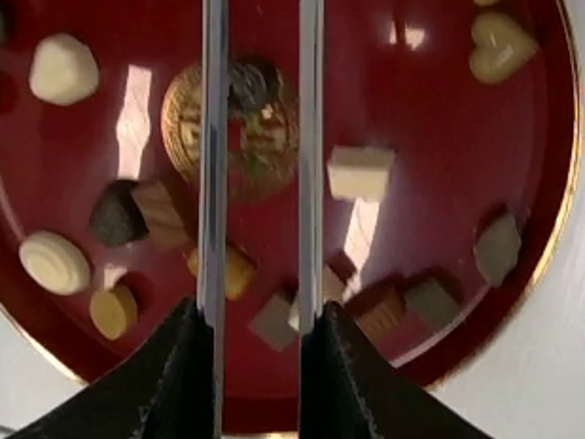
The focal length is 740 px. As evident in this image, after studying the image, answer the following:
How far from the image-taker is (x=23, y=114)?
1.211 feet

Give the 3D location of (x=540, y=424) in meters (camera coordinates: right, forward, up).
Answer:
(0.121, 0.363, -0.100)

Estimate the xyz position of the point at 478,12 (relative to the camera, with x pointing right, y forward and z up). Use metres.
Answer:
(0.078, 0.315, 0.088)

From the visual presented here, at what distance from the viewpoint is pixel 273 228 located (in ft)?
1.18

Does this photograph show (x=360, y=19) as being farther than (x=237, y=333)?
No

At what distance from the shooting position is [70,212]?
379mm

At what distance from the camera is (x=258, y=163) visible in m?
0.35

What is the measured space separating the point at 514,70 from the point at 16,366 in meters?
0.31

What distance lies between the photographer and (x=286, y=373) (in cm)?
37.5

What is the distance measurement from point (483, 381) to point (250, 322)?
11.7cm

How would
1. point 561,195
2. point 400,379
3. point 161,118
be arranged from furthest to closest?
point 161,118 > point 561,195 > point 400,379

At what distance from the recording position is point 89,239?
0.38m

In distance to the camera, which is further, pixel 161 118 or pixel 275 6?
pixel 161 118

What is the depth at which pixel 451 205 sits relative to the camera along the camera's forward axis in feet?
1.11

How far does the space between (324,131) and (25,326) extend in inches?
7.19

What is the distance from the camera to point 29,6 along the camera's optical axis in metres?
0.35

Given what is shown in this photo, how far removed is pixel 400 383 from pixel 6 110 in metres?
0.32

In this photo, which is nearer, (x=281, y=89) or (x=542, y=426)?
(x=281, y=89)

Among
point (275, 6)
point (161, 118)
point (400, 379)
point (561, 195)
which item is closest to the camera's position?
point (400, 379)

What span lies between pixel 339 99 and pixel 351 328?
0.22 meters

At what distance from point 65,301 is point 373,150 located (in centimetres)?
18.3

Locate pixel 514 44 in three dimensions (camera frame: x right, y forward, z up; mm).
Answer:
(91, 306, 72)

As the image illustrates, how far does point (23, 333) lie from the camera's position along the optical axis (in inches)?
14.83
